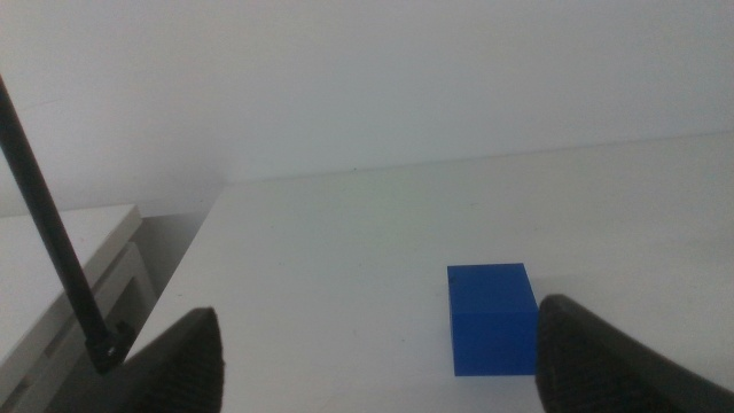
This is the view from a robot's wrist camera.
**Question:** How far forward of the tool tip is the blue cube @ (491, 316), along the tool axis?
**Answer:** 0.158 meters.

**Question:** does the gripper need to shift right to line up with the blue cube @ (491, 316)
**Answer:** Yes.

